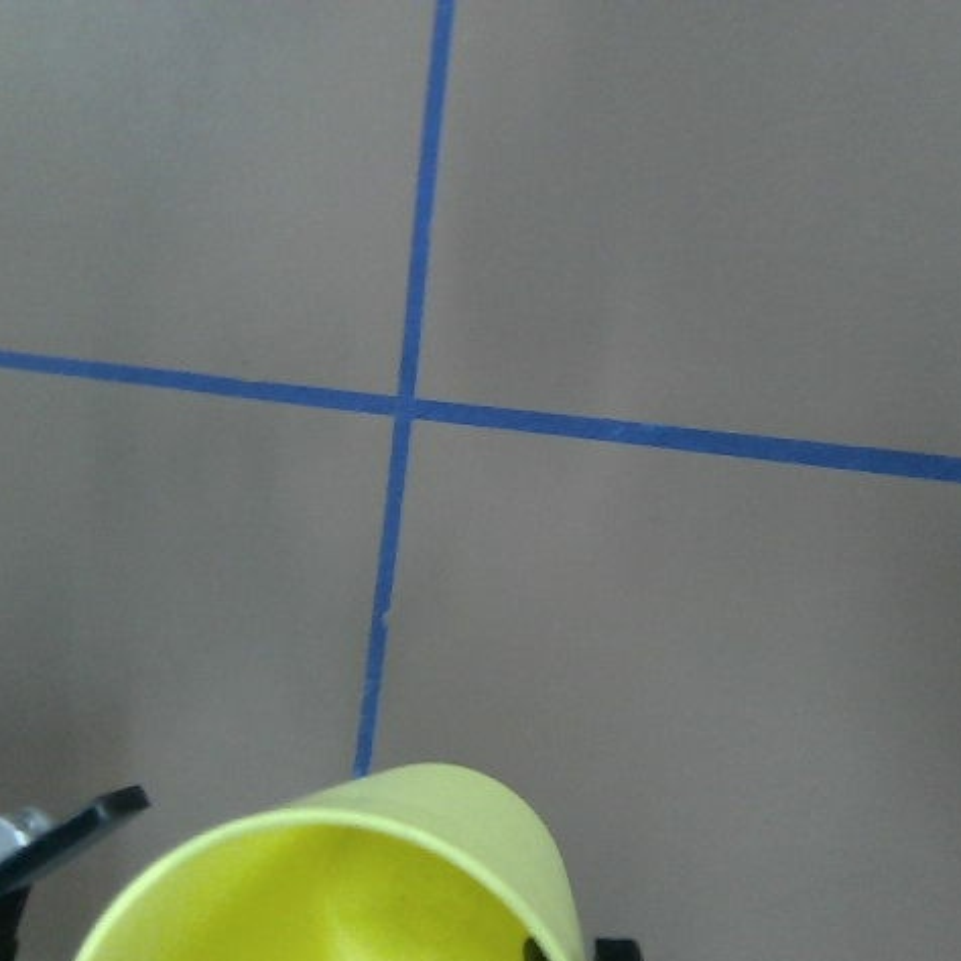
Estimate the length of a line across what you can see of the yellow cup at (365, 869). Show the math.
Physical span ≈ 8.0 cm
Opposite edges: (147, 869), (563, 869)
Span in the image = 563 - 147 = 416 px
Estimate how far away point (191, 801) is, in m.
0.522
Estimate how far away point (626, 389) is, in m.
0.413
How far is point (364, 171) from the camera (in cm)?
46.3
